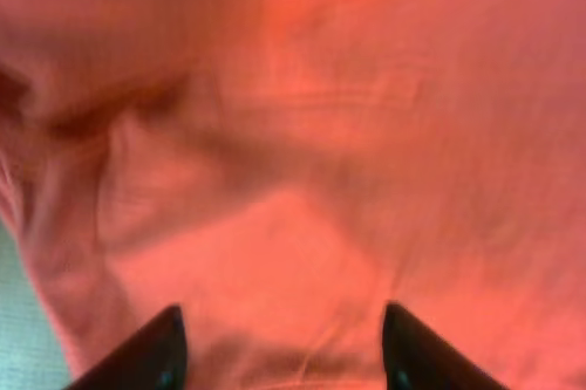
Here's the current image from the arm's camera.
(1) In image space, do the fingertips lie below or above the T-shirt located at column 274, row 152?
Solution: Below.
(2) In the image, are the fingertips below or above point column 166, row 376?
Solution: Above.
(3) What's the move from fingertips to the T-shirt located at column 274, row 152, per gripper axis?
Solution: Left: 0.4 centimetres, up: 1.8 centimetres, forward: 7.4 centimetres.
